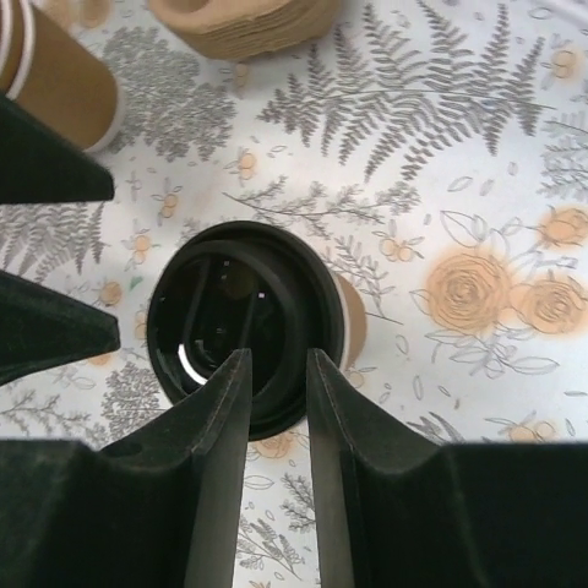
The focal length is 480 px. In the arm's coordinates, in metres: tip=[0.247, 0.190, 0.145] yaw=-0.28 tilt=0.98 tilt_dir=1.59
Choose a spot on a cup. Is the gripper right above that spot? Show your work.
Cup: at (245, 287)
Where the gripper would land: (301, 357)
Error right in the picture ≈ -0.023 m
Error up in the picture ≈ 0.025 m
Picture right, in the arm's axes = (cos(yaw), sin(yaw)) = (cos(-0.28), sin(-0.28)) = (0.961, -0.276)
Picture up, in the arm's axes = (-sin(yaw), cos(yaw)) = (0.276, 0.961)
Move = error right · picture right + error up · picture up = -0.023 · (0.961, -0.276) + 0.025 · (0.276, 0.961) = (-0.015, 0.030) m
Goal = tip + move = (0.247, 0.190) + (-0.015, 0.030) = (0.232, 0.220) m
Length of the move = √((-0.015)² + 0.030²) = 0.034 m
Lined up (within 0.02 m)? 0.034 ≥ 0.02, so no
